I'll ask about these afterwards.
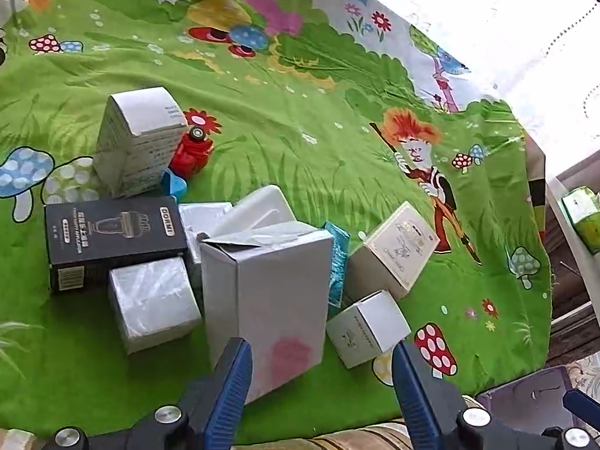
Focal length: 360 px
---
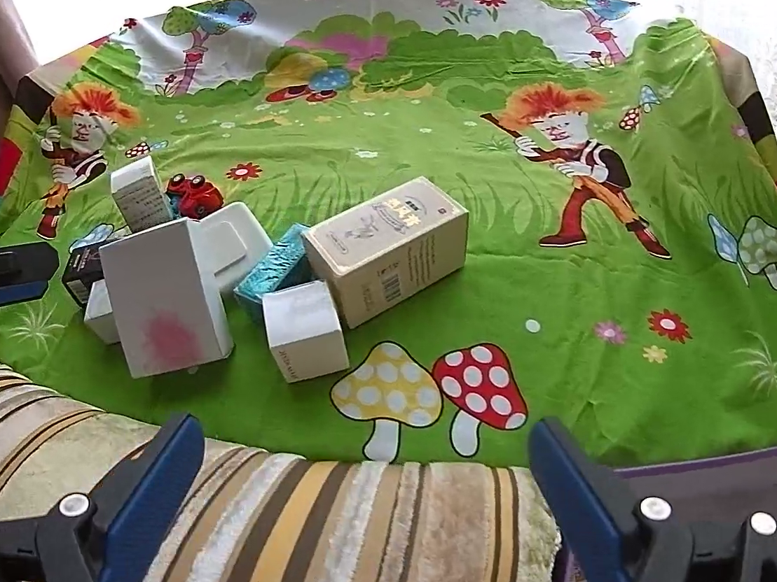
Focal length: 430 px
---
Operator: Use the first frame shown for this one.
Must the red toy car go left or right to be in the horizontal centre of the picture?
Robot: right
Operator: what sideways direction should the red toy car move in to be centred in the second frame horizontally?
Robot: right
